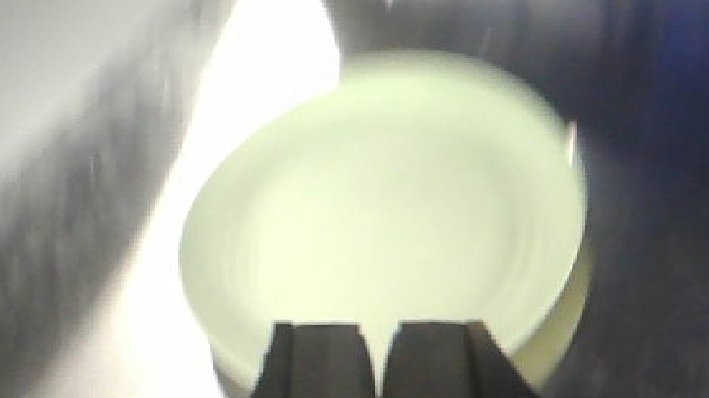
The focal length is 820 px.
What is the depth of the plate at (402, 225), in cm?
44.2
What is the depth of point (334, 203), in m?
0.47
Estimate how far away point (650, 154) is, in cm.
46.5
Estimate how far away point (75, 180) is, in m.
0.51
